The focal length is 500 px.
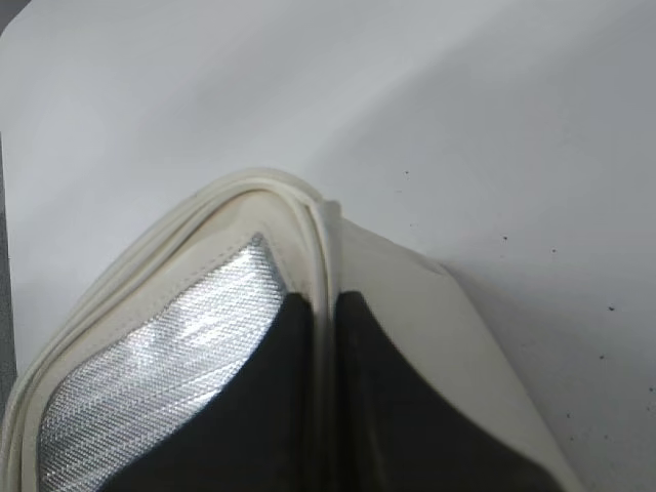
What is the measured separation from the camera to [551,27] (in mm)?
242

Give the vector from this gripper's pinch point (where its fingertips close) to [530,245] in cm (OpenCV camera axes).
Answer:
(8.9, -1.7, 10.2)

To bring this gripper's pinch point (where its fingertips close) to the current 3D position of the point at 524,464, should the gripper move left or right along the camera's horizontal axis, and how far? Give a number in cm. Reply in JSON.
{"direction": "right", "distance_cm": 2.4}

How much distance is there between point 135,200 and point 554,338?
29.6 centimetres

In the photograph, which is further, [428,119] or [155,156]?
[155,156]

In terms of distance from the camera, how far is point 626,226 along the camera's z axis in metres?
0.205

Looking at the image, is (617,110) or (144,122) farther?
(144,122)

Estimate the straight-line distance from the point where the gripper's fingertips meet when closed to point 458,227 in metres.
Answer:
0.139

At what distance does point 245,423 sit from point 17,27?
2.078ft

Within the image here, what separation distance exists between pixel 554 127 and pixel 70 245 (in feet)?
1.181

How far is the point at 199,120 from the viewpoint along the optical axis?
0.359 metres

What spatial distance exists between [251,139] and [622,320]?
9.06 inches

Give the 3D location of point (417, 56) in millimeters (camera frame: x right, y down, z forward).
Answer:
(48, -93, 277)

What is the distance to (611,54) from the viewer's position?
225 millimetres

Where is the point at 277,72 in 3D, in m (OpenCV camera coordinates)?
(-0.035, -0.102, 0.331)

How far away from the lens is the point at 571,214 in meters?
0.217

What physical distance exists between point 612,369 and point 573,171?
83mm

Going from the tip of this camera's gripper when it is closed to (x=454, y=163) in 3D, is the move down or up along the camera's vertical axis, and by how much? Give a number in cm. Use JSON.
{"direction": "up", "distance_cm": 5.7}

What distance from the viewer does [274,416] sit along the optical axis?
71 mm

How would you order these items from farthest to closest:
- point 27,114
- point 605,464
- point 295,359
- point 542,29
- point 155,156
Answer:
1. point 27,114
2. point 155,156
3. point 542,29
4. point 605,464
5. point 295,359

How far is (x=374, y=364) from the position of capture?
0.279ft

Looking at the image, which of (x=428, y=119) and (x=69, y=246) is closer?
(x=428, y=119)

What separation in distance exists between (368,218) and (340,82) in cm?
8.9

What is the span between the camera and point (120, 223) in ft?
1.240

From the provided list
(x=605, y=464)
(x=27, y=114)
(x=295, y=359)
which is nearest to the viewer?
(x=295, y=359)

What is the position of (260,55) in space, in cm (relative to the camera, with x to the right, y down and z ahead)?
(-4.7, -11.6, 34.2)

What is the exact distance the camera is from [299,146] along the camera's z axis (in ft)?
1.006
